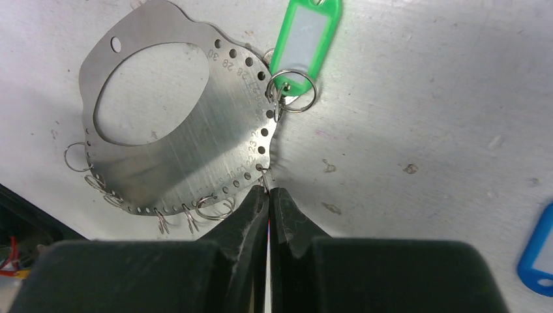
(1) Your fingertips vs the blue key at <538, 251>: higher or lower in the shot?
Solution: higher
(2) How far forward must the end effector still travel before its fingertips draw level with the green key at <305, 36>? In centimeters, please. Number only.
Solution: 3.5
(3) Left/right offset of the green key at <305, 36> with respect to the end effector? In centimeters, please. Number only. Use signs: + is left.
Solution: -1.6
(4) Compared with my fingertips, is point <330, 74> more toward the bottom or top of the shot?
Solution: top
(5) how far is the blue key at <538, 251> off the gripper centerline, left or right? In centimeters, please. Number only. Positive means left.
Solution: -11.3
